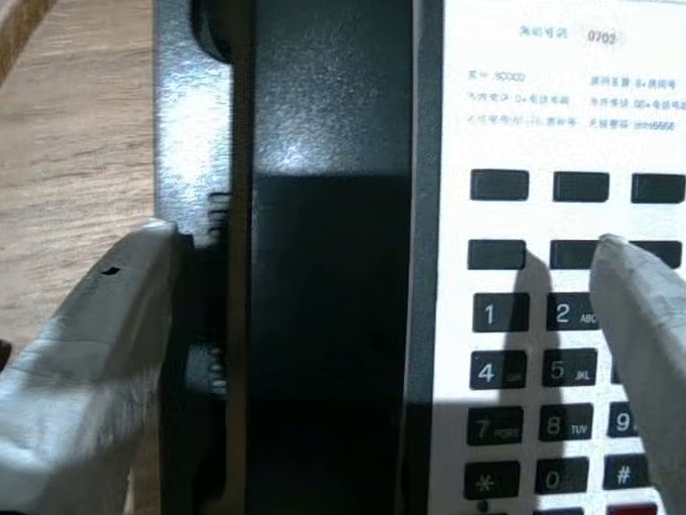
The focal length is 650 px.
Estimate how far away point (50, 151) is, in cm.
20.5
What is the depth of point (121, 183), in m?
0.208
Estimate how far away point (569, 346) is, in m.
0.129
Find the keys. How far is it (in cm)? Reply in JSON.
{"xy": [555, 373], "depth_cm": 12.9}
